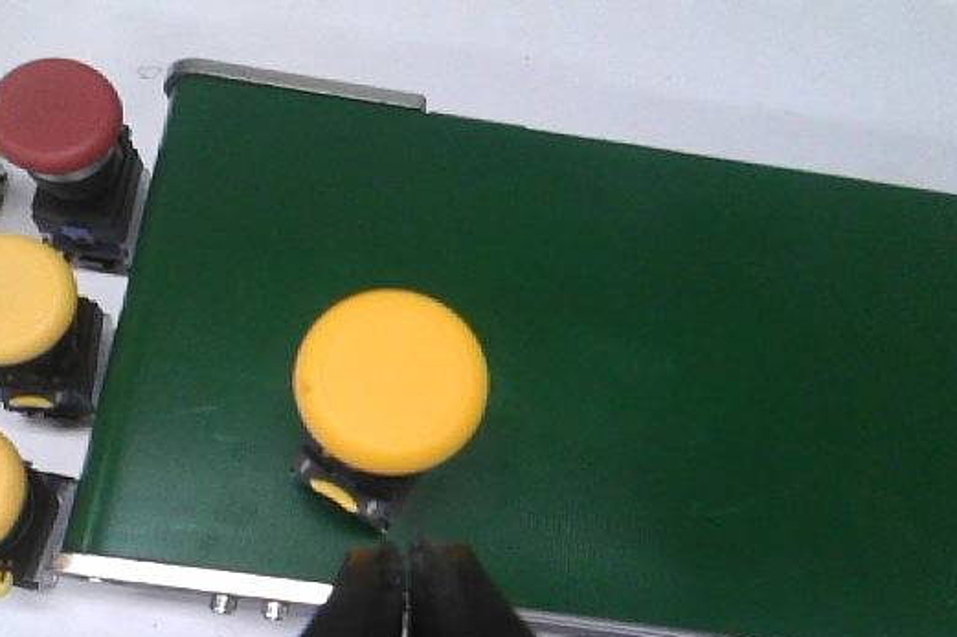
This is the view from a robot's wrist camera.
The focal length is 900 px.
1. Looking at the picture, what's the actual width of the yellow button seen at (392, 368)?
4.4 cm
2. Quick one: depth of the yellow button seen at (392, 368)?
20.3 cm
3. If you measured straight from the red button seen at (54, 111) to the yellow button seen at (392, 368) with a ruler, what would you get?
13.8 cm
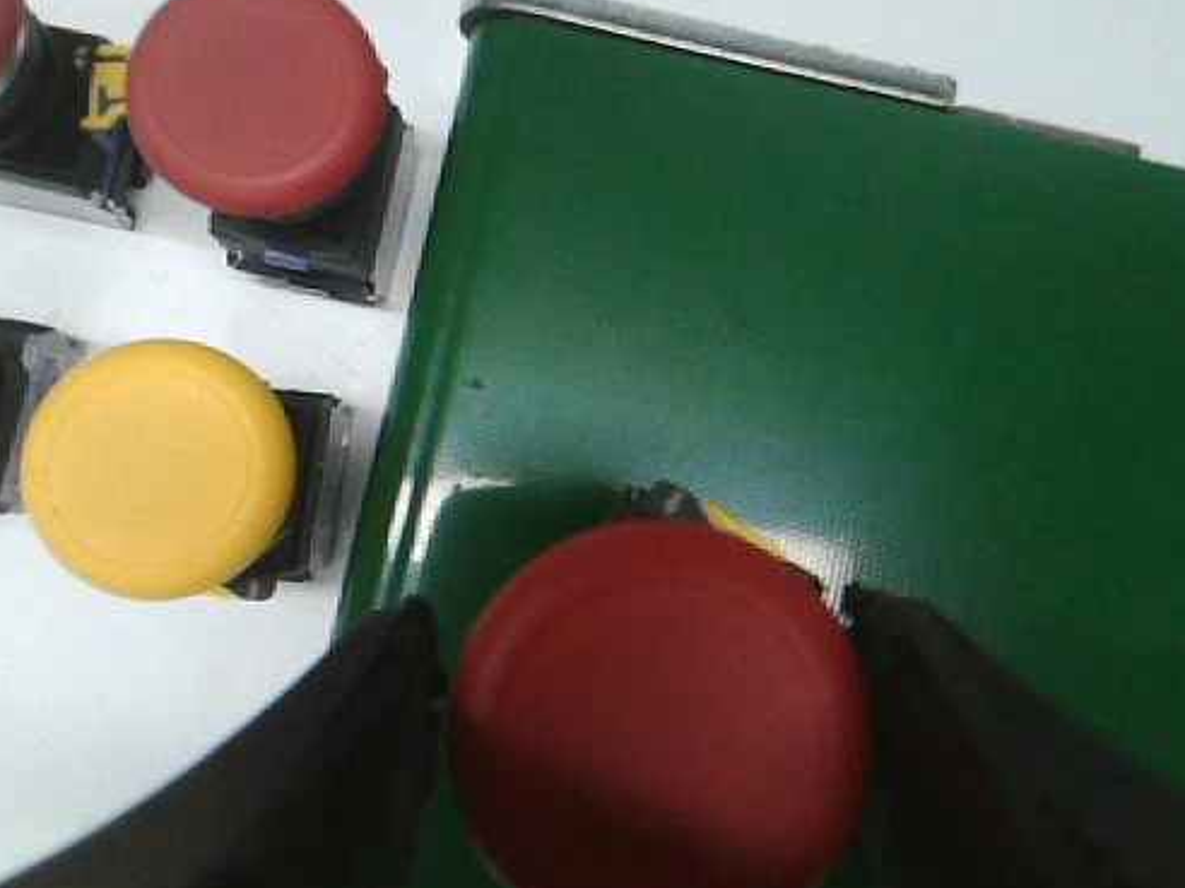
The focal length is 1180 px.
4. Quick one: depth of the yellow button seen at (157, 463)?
17.2 cm
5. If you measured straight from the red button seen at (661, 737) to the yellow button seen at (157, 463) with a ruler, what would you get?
9.9 cm
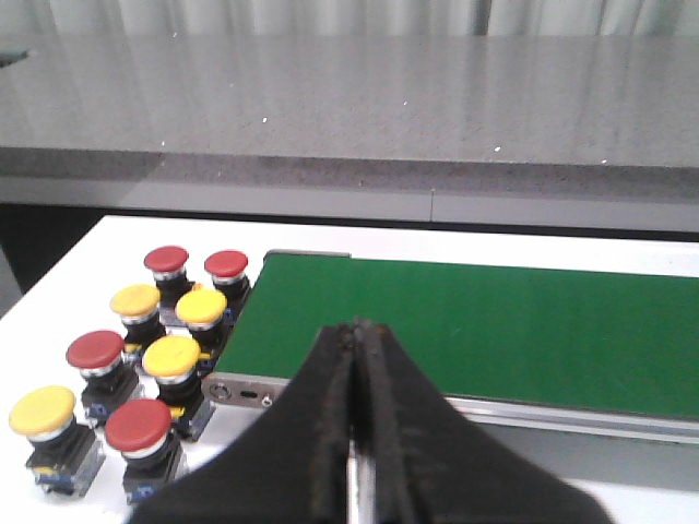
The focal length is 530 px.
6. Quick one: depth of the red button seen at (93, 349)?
38.1 cm
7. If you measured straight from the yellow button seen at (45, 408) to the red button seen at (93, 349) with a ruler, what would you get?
5.2 cm
